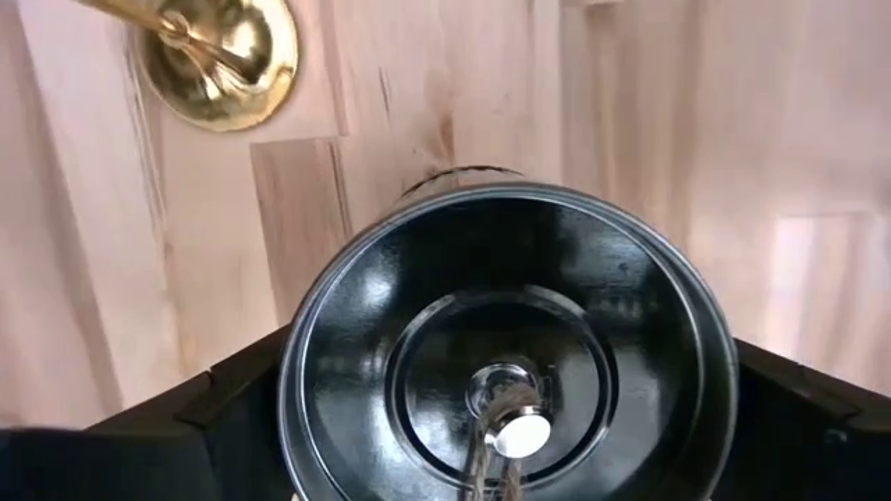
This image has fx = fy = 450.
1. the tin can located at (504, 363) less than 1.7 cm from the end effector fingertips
nope
